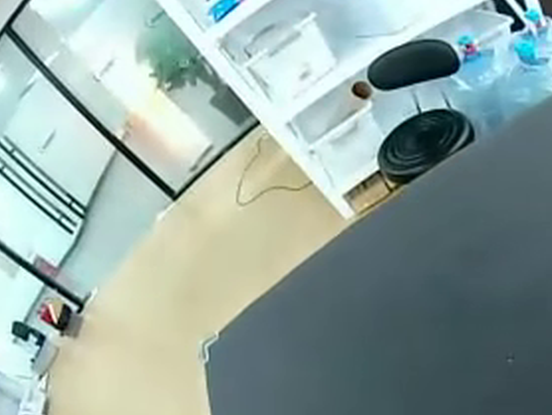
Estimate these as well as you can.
Prompt: How far back from the lens is the surface at (394, 60) in cm? Format: JSON
Response: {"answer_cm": 124}

Prompt: Guess how far the surface at (100, 332) is from the lens. (in cm) Format: JSON
Response: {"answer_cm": 305}

Prompt: How far from the camera would you say the surface at (513, 52) is in cm? Format: JSON
Response: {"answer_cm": 116}

Prompt: What is the distance between the camera and the surface at (282, 108) in cm? Format: JSON
Response: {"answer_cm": 152}

Prompt: How far from the camera would you say the surface at (203, 76) is in cm? Format: JSON
Response: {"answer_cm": 308}

Prompt: I want the depth gap: how far behind the surface at (384, 92) is the surface at (100, 193) in cm? Format: JSON
Response: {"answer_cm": 185}

